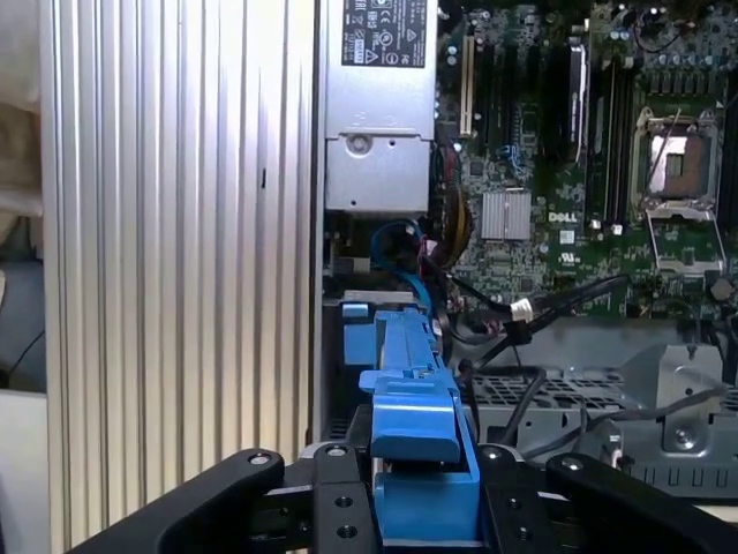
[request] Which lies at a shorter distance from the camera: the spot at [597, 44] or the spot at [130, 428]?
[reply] The spot at [597, 44]
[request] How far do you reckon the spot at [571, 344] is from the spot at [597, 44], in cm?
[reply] 27.3cm
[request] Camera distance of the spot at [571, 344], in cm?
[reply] 44.1cm
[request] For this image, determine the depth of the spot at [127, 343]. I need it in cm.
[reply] 45.3cm
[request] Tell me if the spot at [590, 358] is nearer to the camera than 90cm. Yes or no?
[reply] Yes
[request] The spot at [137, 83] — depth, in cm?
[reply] 43.7cm
